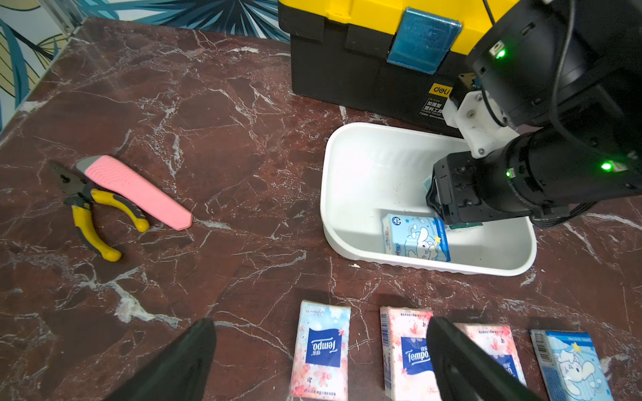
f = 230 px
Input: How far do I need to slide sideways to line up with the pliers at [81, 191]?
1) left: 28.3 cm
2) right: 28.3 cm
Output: 1
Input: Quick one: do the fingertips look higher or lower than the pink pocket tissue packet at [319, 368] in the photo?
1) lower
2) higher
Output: 2
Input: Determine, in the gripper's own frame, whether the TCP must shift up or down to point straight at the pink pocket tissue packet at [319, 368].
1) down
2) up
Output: 1
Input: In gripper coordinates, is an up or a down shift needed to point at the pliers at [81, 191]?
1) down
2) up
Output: 1
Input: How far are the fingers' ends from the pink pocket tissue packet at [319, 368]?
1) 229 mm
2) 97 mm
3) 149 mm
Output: 3
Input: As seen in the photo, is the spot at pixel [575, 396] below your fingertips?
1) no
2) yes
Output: 2
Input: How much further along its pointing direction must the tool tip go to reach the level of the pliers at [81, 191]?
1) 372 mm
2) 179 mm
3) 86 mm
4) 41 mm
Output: 2
